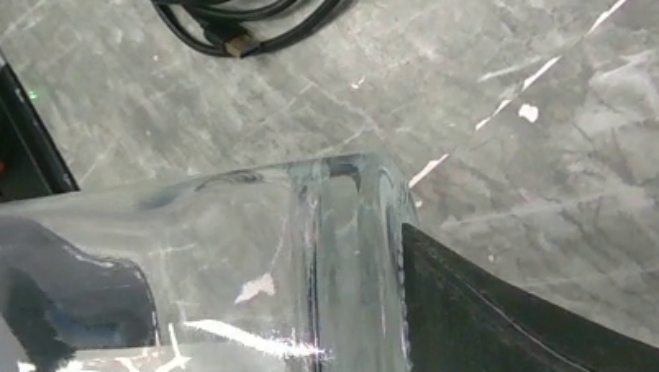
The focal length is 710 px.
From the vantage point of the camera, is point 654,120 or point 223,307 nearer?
point 223,307

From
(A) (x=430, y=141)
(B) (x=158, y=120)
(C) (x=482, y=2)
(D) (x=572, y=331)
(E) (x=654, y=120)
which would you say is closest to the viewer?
(D) (x=572, y=331)

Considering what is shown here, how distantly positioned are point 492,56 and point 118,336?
191 mm

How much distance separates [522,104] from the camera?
28.5 centimetres

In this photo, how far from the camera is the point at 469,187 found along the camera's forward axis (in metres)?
0.303

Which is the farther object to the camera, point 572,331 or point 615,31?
point 615,31

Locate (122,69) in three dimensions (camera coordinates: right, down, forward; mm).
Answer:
(-125, -70, 411)

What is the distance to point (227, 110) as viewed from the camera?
369 millimetres

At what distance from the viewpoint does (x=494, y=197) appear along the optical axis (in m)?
0.298

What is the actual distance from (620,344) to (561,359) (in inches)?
0.49

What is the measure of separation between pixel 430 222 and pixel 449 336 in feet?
0.689

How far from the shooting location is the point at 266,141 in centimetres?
35.9

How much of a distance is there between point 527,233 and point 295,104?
11.9cm

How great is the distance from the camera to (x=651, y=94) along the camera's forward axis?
0.261 m

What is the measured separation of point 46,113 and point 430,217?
0.937 feet

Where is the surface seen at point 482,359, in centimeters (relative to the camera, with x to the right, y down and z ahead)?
(1.9, 2.2, 9.6)

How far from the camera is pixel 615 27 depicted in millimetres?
263

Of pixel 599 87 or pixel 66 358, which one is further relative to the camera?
pixel 599 87

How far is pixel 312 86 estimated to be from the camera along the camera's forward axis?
13.27 inches

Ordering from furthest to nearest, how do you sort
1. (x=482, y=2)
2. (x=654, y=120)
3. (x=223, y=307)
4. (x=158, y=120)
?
(x=158, y=120), (x=482, y=2), (x=654, y=120), (x=223, y=307)

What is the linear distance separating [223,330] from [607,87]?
179 mm

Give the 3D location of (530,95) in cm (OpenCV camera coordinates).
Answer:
(7.4, -3.4, 28.3)

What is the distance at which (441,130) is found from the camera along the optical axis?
1.002ft
